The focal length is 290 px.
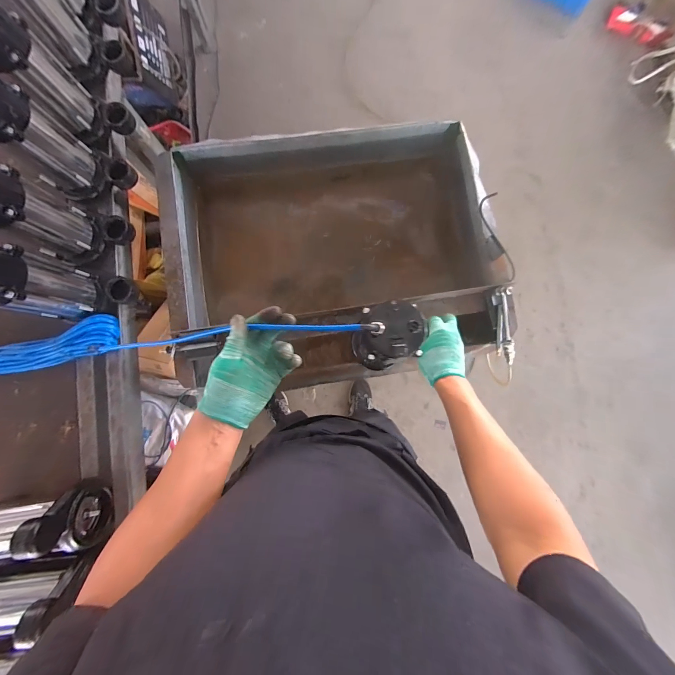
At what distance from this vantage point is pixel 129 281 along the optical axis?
61.9 cm

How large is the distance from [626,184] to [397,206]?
4.993 feet

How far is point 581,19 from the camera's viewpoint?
146.8 cm

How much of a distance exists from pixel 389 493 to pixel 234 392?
0.221 metres

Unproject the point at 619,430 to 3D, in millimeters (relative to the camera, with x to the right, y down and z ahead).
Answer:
(1406, 462, 1437)

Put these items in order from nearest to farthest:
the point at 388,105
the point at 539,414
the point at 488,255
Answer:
the point at 488,255 → the point at 539,414 → the point at 388,105

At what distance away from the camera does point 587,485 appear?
4.499 ft

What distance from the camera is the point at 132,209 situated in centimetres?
114.8

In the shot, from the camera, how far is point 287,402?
1.347 metres

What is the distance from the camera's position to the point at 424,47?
147.6 centimetres

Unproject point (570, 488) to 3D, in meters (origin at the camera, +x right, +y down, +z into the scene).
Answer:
(1.104, 0.714, 1.363)

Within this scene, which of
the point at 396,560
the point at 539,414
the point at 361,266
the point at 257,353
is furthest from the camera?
the point at 539,414

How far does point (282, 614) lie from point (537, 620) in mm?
173

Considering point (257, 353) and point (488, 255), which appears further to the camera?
point (488, 255)

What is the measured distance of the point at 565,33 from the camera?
1483 millimetres

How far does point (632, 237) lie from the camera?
1.471m

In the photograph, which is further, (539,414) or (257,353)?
(539,414)

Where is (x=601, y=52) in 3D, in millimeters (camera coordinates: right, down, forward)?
(1345, -1451, 1467)

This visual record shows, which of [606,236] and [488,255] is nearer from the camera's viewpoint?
[488,255]

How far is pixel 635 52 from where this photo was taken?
1.454 m

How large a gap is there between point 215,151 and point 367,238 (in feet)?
1.427

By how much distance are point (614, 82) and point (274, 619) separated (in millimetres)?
2405

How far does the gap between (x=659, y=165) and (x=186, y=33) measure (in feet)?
7.898
